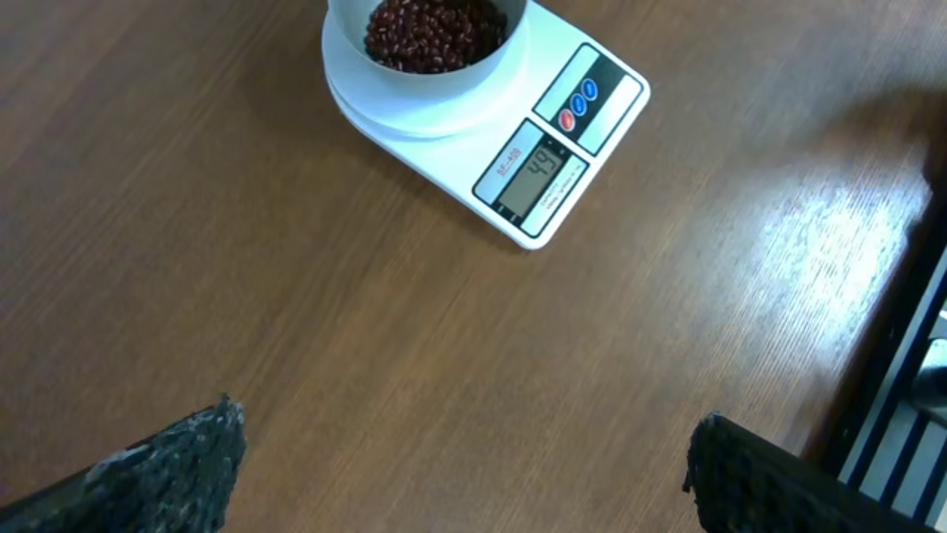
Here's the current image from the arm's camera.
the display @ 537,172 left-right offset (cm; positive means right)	+4
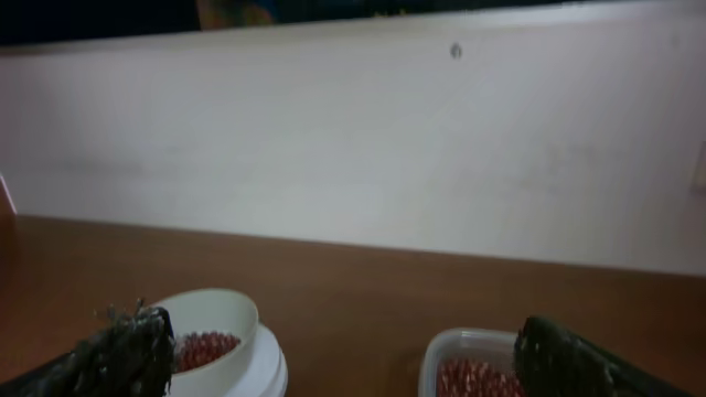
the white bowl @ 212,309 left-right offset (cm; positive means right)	-14
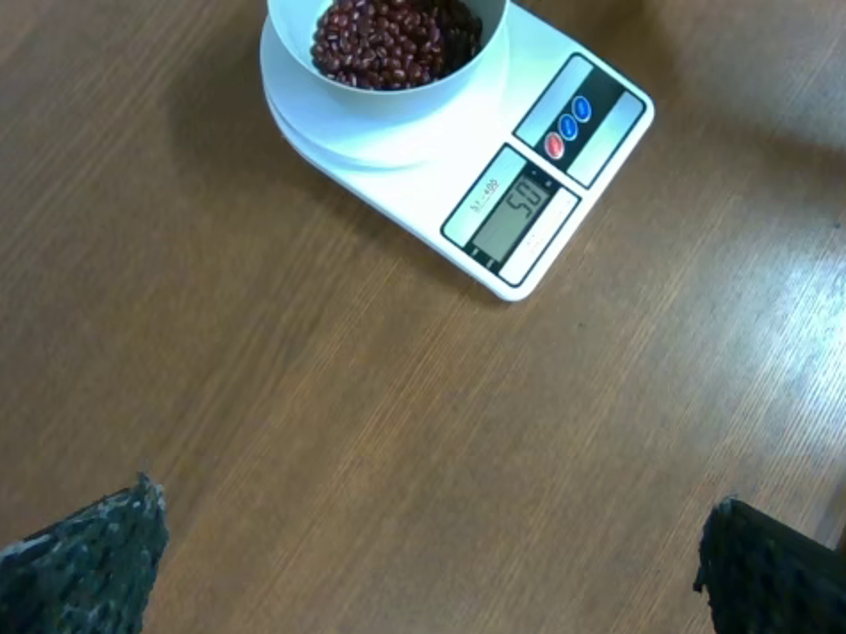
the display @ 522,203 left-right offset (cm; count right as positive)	+5
